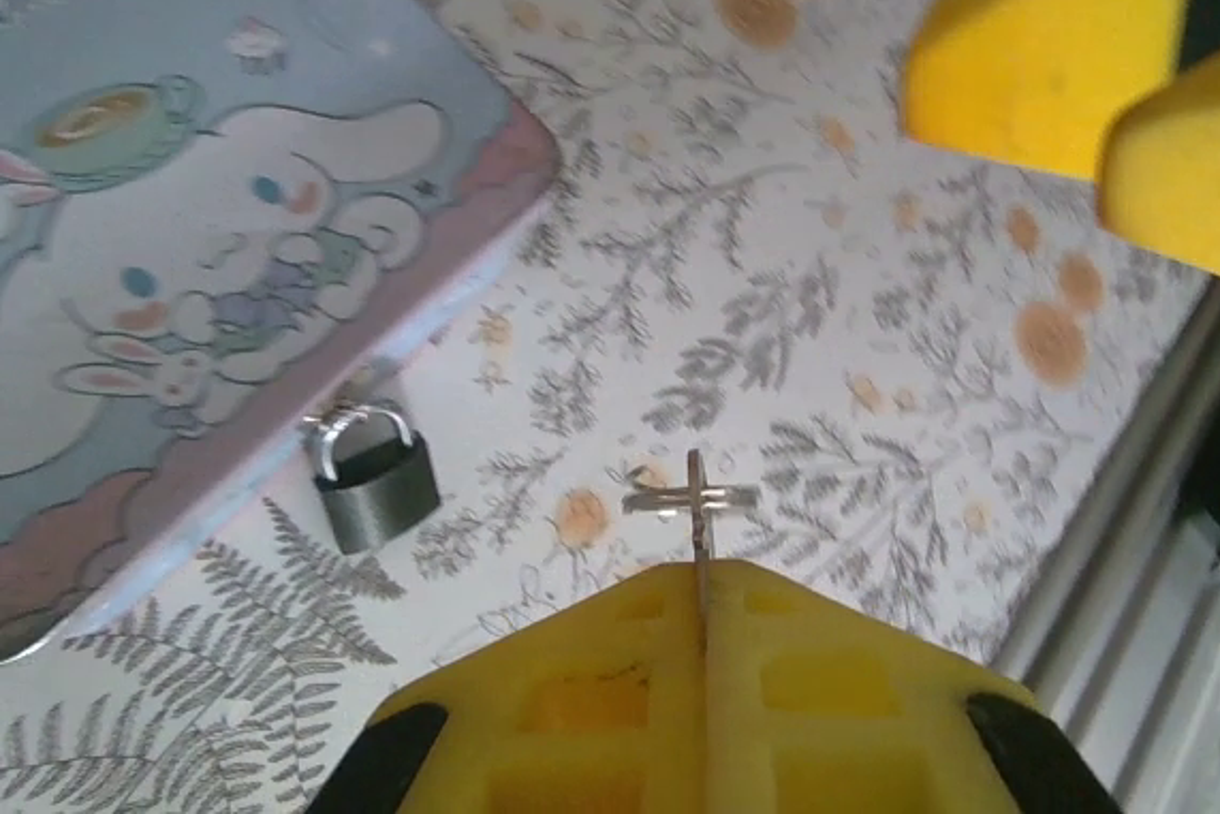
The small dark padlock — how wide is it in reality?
3.0 centimetres

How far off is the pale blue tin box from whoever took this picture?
20.0 centimetres

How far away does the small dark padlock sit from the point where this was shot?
23.1 centimetres

